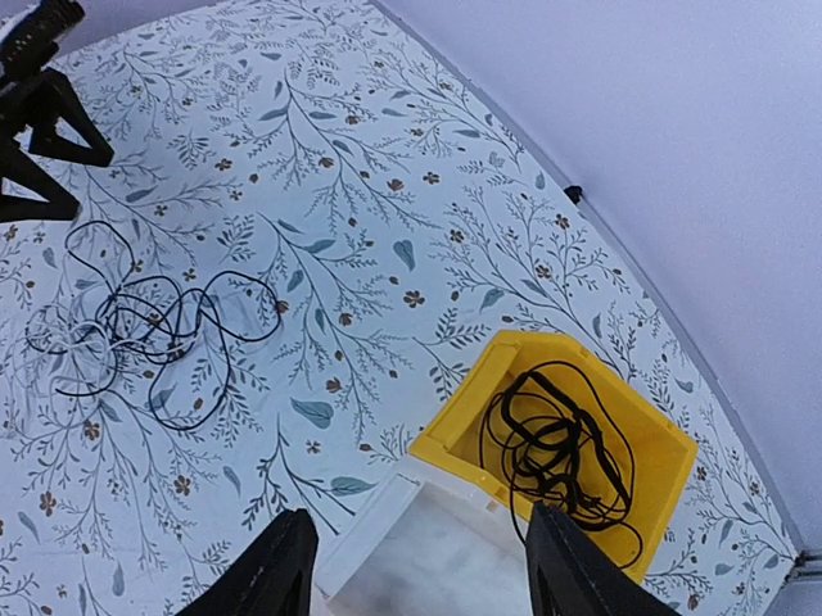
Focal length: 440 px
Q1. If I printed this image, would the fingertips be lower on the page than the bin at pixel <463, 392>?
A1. Yes.

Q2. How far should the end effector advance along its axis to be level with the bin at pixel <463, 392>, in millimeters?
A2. Roughly 186 mm.

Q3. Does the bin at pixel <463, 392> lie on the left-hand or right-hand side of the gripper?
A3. Right, as far as I can tell.

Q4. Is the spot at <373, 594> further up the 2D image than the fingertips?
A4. No.

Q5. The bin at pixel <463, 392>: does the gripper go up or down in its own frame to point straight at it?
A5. It's down in the gripper's frame.

